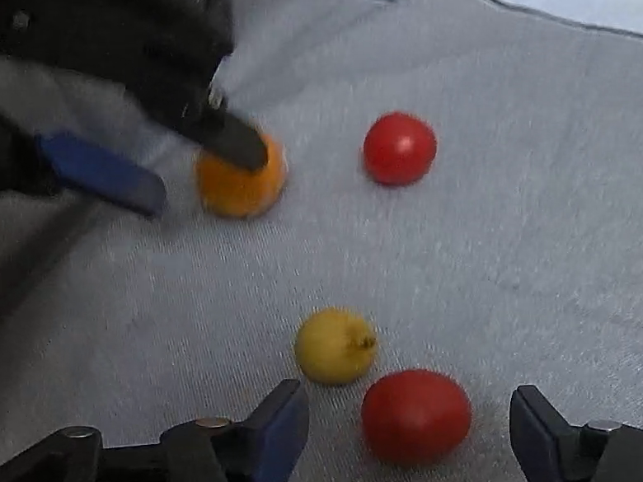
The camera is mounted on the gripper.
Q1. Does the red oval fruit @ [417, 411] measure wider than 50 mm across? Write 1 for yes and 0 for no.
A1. 0

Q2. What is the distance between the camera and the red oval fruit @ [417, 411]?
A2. 18 cm

